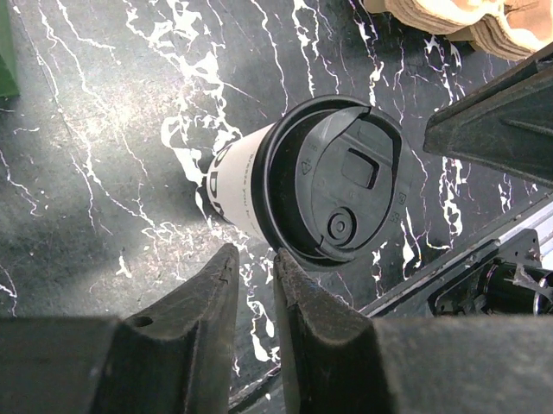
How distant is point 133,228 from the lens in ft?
0.807

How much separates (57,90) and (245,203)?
0.469 ft

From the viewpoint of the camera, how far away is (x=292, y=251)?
0.170 meters

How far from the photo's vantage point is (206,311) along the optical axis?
0.268 feet

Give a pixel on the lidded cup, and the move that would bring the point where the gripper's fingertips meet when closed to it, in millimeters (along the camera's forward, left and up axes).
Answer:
(333,190), offset (21, -34, 27)

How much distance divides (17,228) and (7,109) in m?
0.069

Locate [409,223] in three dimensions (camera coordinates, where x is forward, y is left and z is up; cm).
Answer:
(37.7, -13.2, -1.7)

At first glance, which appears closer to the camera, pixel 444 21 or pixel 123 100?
pixel 123 100

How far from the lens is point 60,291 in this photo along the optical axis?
0.226m

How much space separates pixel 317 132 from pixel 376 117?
3.3cm

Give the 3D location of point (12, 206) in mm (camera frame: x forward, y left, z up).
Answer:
(211, 155, 0)

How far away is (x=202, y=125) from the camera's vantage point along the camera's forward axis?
0.266 meters

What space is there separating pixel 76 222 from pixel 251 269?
0.129 m

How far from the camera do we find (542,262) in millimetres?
493

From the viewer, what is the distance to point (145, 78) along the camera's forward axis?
245mm

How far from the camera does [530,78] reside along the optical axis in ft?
0.533

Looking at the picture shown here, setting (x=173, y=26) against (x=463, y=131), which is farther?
(x=173, y=26)

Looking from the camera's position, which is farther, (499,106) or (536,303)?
(536,303)
